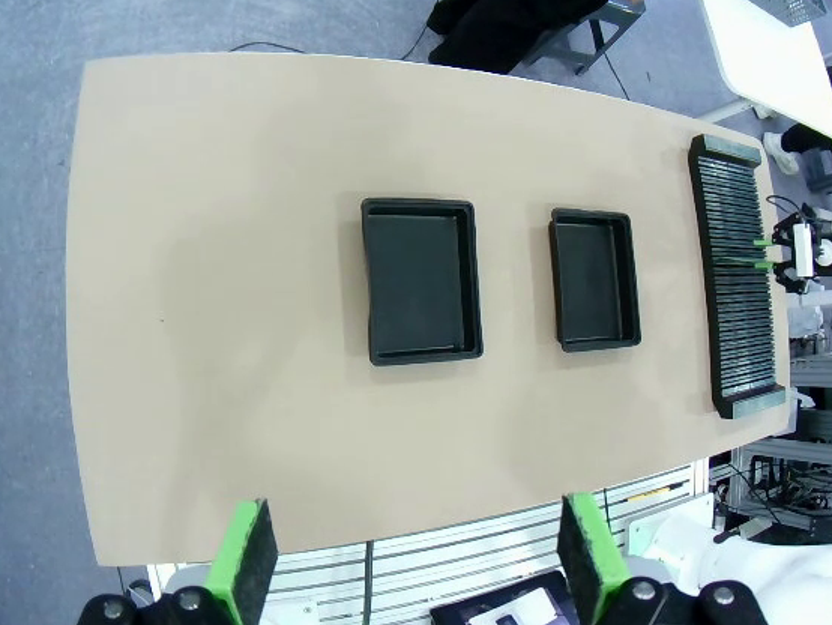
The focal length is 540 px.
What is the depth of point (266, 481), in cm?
58.1
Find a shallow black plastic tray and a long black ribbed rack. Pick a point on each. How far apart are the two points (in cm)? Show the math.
Shallow black plastic tray: at (421, 241), depth ≈ 64.5 cm
Long black ribbed rack: at (721, 163), depth ≈ 81.8 cm
Difference in the image plane ≈ 56.9 cm
Depth difference = 81.8 - 64.5 = 17.3 cm
Straight-line distance = √(difference in the image plane² + depth difference²) = √(56.9² + 17.3²) = 59.5 cm
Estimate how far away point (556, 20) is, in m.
1.16
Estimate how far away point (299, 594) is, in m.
0.72
